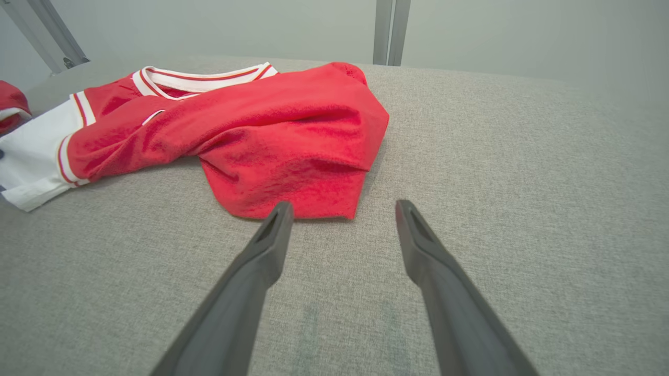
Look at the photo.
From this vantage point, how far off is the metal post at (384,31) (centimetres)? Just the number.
62.9
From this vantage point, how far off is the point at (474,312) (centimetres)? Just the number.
6.2
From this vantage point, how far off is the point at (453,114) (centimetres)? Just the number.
29.1
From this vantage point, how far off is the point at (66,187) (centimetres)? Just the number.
23.3
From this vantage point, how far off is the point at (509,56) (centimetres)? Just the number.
61.2
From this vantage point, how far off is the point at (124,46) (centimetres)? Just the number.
78.5
